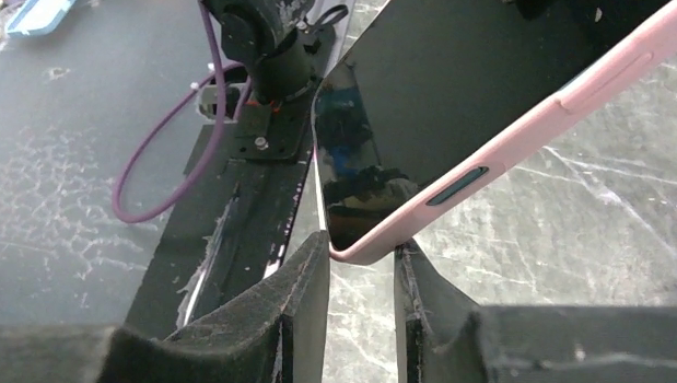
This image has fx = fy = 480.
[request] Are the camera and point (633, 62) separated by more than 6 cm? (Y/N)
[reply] Y
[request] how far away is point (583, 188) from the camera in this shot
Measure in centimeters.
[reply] 37.3 cm
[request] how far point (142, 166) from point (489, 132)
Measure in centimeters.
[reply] 46.0 cm
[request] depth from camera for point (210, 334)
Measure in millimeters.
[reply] 75 mm
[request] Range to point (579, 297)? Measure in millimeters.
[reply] 326 mm
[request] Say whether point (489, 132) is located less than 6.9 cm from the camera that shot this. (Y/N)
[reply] N
